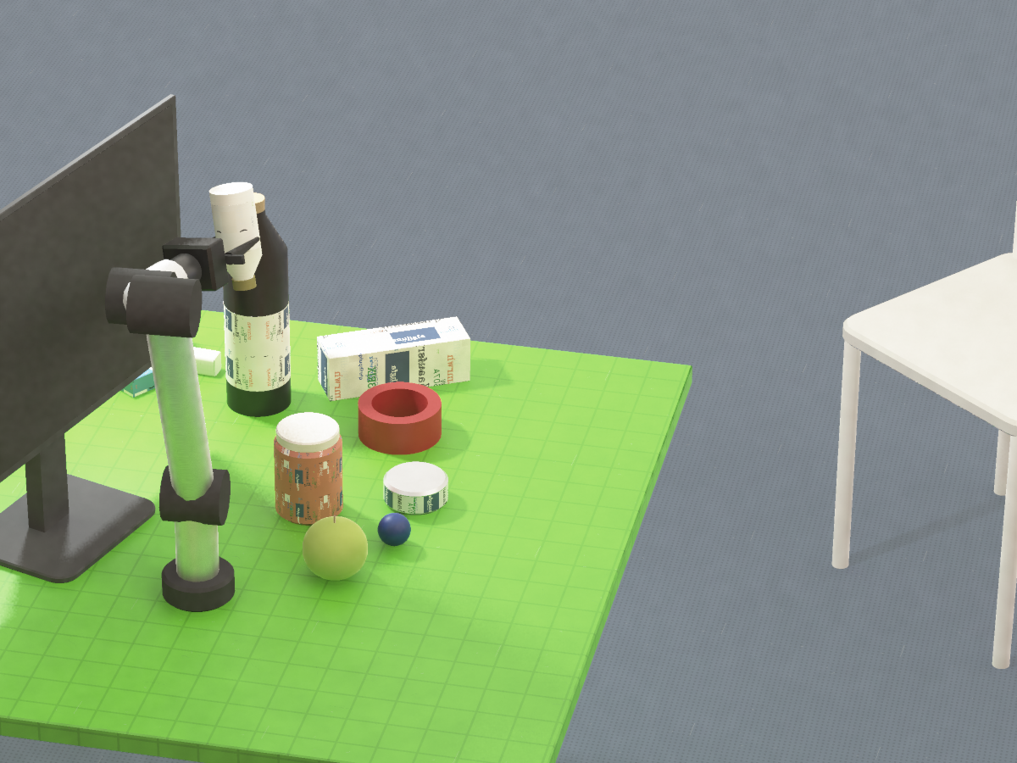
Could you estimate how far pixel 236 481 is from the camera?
5.264m

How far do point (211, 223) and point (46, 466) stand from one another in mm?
2675

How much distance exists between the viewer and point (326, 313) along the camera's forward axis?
292.43 inches

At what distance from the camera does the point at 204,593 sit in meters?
4.974

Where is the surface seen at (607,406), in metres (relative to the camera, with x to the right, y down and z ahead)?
(0.135, 0.034, 5.442)

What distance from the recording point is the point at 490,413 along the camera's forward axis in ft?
17.795

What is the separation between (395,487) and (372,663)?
36.0 centimetres

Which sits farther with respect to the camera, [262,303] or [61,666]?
[262,303]

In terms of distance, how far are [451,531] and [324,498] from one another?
0.170 metres

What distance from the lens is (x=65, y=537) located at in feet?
16.809

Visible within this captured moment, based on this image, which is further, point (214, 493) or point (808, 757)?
point (808, 757)

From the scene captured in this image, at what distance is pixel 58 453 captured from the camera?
16.779 feet

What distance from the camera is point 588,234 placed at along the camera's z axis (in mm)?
7708

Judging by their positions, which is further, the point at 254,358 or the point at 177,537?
the point at 254,358

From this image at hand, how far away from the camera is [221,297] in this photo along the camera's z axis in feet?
24.528

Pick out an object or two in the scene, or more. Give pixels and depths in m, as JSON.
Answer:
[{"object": "bottle", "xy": [237, 228], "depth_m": 5.064}, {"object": "ball", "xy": [394, 529], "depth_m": 5.102}]

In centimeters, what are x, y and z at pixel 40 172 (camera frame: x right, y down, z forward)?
(-93.0, -41.5, 792.1)

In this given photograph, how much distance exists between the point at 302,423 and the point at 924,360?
1.522m
